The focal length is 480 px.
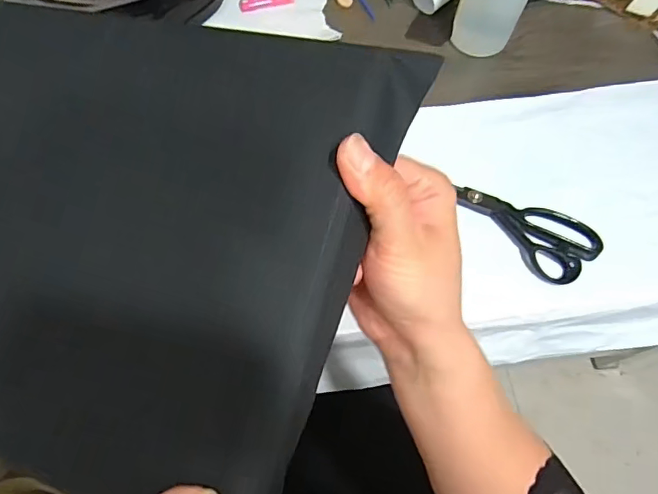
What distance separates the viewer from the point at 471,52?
65.8 cm

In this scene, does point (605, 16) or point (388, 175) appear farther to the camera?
point (605, 16)

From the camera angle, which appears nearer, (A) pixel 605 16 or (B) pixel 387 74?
(B) pixel 387 74

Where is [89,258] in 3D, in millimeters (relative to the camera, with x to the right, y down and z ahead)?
(-147, 7, 282)

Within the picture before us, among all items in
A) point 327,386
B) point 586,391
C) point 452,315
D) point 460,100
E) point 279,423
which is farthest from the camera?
point 586,391

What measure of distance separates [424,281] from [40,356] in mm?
218

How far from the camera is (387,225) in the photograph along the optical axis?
0.227 meters

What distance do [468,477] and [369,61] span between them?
25.4 centimetres

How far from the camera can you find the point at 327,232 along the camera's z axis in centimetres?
22.0

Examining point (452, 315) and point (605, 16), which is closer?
point (452, 315)

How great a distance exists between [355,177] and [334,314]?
65 mm

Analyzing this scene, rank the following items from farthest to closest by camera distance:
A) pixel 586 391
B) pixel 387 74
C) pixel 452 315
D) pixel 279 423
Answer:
pixel 586 391 > pixel 452 315 > pixel 387 74 > pixel 279 423

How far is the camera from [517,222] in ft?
1.746

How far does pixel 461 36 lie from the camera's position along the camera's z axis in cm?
64.5

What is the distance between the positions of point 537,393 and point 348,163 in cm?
114.3

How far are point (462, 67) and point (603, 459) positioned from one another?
90.2cm

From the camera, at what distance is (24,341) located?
260mm

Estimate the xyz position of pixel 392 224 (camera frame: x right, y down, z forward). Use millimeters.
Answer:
(28, -10, 226)

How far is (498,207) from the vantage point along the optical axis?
538mm

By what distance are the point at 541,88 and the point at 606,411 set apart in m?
0.849

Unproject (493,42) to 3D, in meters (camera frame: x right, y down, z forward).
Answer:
(0.208, -0.265, 0.646)

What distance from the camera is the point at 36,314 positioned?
266 millimetres

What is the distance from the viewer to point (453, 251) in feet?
0.857
